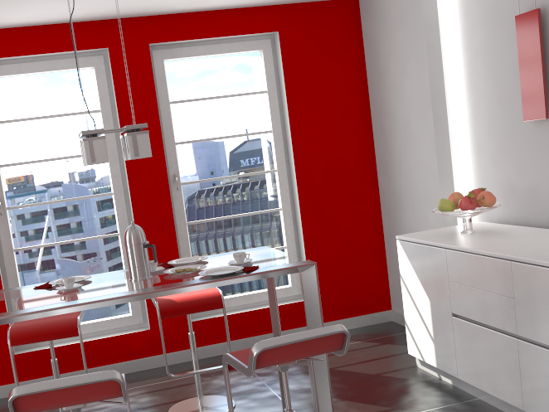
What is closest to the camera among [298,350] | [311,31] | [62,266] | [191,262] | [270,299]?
[298,350]

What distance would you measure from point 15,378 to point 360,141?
324cm

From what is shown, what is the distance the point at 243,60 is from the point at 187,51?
44 cm

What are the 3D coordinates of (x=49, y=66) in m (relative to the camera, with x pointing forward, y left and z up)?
(5.30, 1.63, 1.01)

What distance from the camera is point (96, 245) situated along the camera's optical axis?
18.0 feet

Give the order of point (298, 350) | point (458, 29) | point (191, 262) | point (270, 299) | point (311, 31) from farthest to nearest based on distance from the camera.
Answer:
point (311, 31) → point (458, 29) → point (270, 299) → point (191, 262) → point (298, 350)

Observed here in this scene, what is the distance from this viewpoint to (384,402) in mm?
4261

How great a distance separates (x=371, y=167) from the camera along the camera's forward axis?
5.98m

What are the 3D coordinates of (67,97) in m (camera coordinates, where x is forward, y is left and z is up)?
(5.37, 1.52, 0.80)

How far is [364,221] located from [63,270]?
2.40 m

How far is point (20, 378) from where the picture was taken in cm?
522

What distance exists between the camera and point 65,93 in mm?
5361

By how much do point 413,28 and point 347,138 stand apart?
108 cm

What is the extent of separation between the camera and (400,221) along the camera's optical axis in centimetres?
573

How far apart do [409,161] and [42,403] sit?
11.8ft

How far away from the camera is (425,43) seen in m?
5.03

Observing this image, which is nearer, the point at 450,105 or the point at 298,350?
the point at 298,350

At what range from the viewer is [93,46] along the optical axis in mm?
5288

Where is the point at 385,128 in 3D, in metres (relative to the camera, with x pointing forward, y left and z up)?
(5.76, -0.85, 0.60)

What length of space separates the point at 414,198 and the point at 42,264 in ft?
9.14

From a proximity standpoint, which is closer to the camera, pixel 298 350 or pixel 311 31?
pixel 298 350

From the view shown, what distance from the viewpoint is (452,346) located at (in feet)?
14.0

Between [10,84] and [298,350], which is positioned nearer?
[298,350]
